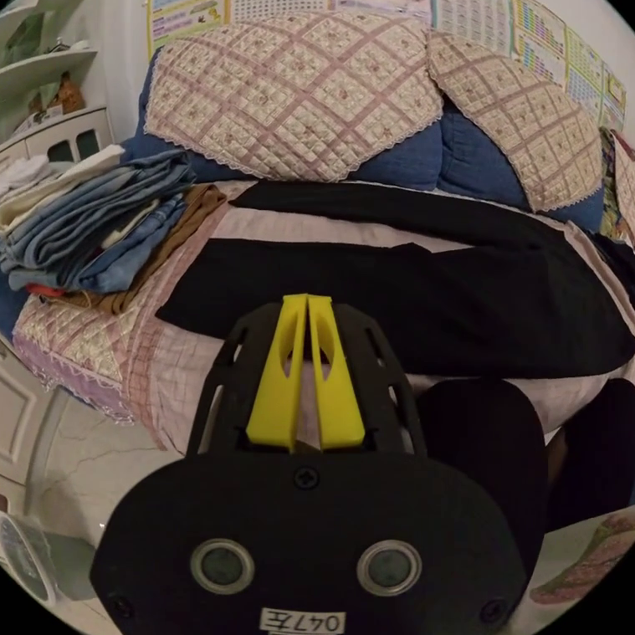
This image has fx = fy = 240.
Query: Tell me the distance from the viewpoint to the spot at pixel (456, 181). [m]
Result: 0.679 m.
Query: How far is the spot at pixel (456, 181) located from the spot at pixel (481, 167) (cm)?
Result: 11.1 cm.
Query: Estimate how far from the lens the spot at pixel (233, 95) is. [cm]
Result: 50.0 cm.
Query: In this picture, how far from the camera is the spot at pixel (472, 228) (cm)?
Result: 47.3 cm.
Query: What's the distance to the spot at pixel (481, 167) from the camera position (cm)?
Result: 61.0 cm.
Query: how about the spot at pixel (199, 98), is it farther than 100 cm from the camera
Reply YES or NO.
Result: NO.
